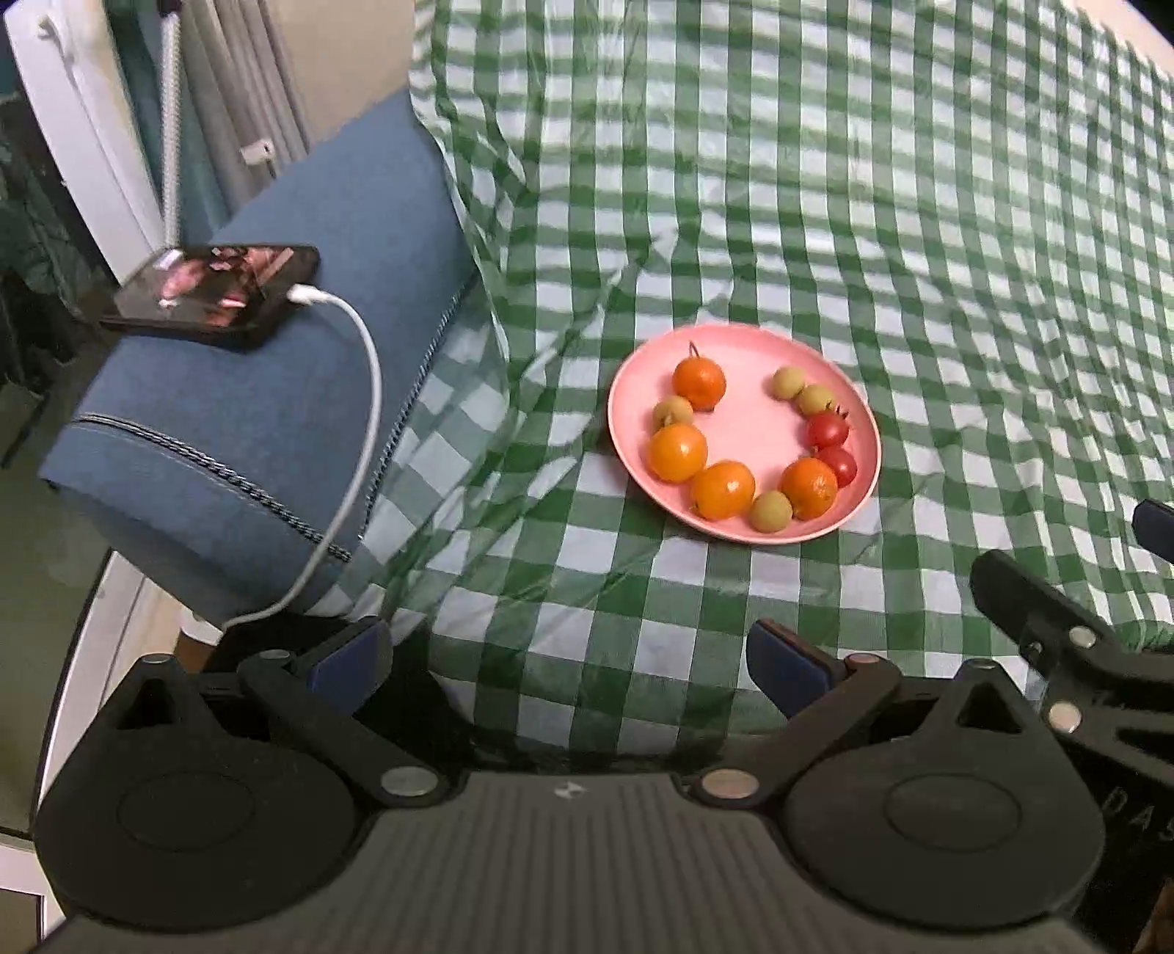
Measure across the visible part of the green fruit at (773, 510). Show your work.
Real size ~ 2.9 cm
Edge pixels: (754, 529), (787, 497)
Size in pixels = sqrt((787 - 754)**2 + (529 - 497)**2) = 46 px
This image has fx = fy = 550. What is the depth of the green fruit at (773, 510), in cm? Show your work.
Depth = focal length * real size / size in pixels = 550 * 2.9 / 46 = 34.7 cm
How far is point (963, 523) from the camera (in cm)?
32.4
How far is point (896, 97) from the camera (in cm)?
44.4
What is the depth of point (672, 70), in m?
0.477
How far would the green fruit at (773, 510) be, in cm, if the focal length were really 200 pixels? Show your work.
Depth = focal length * real size / size in pixels = 200 * 2.9 / 46 = 12.6 cm
